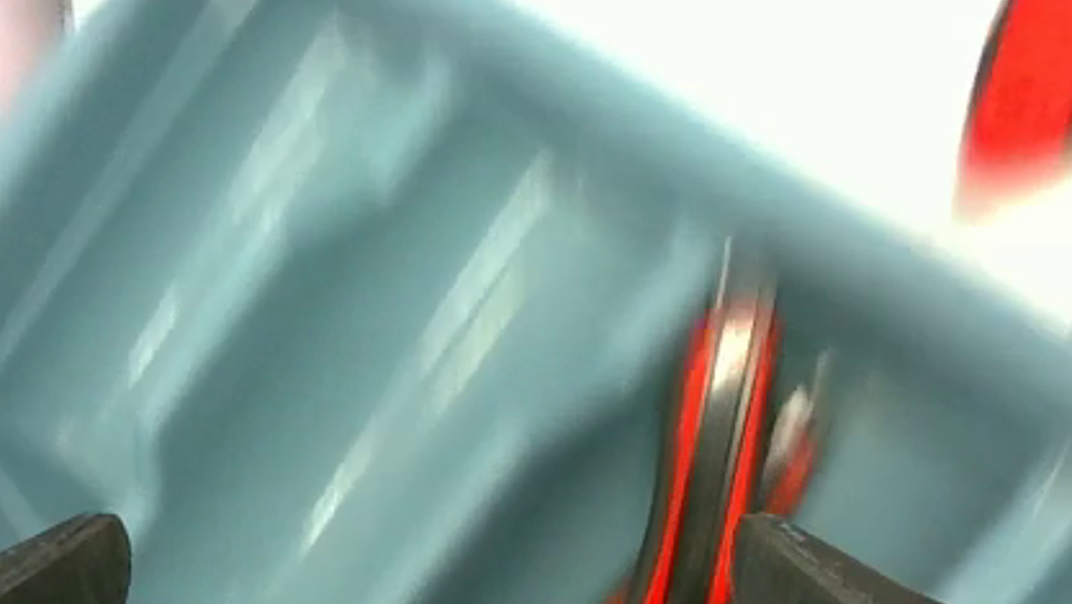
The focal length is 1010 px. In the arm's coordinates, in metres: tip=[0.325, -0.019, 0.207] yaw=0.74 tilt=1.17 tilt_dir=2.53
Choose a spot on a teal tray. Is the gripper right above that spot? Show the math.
Teal tray: at (317, 281)
Spot straight below the gripper: (707, 599)
Error right in the image ≈ -0.130 m
Error up in the image ≈ 0.116 m
Image right, in the arm's axes = (cos(yaw), sin(yaw)) = (cos(0.74), sin(0.74)) = (0.738, 0.674)
Image up, in the arm's axes = (-sin(yaw), cos(yaw)) = (-0.674, 0.738)
Move = error right * image right + error up * image up = -0.130 * (0.738, 0.674) + 0.116 * (-0.674, 0.738) = (-0.174, -0.002) m
Target = tip + move = (0.325, -0.019) + (-0.174, -0.002) = (0.151, -0.021) m
Distance to move = sqrt((-0.174)^2 + (-0.002)^2) = 0.174 m
Lined up (within 0.02 m)? 0.174 >= 0.02, so no
